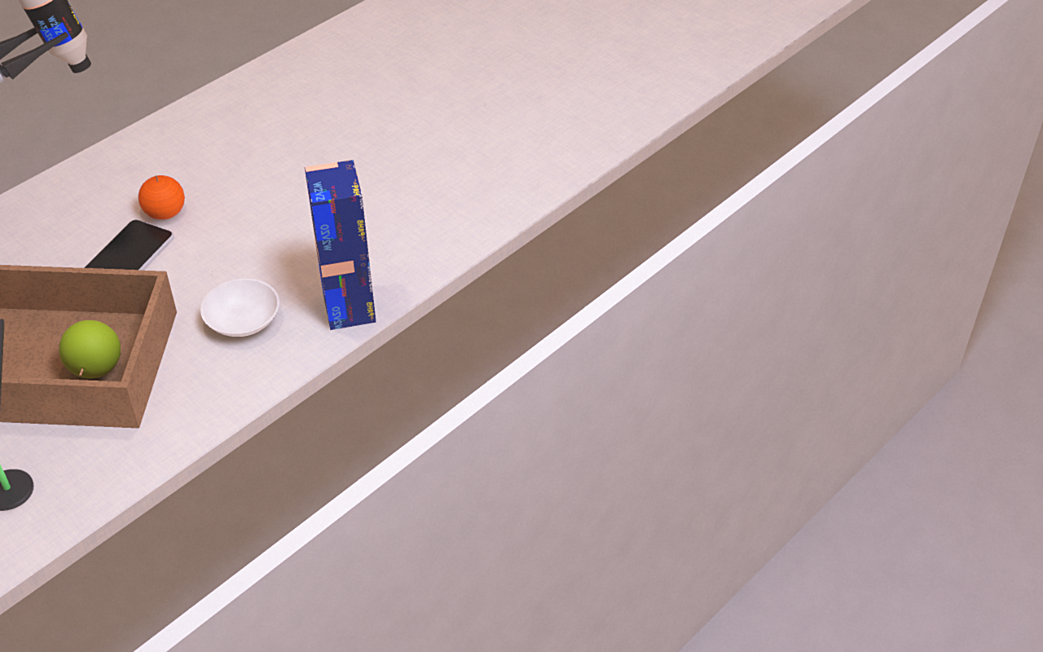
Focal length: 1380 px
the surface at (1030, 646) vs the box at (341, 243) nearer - the box at (341, 243)
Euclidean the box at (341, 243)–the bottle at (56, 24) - 1.9 ft
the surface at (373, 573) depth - 4.5 ft
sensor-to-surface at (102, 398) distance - 5.4 ft
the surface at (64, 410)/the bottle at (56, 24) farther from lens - the bottle at (56, 24)
